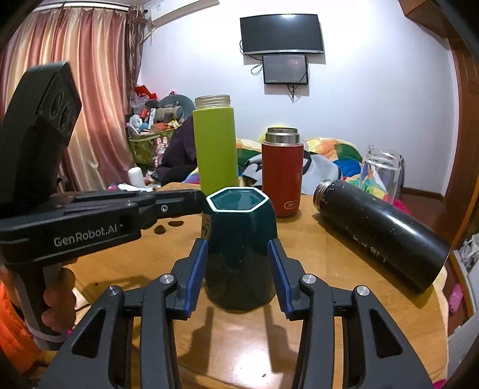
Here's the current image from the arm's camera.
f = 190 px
Question: If someone wrongly assumed the teal cup and the red flask were equally far from the camera, would they overestimate or underestimate how big the red flask is compared with the teal cup?
Answer: underestimate

Question: Is it correct to say that the teal cup sits farther from the camera than the green bottle near (213, 115)?
Answer: no

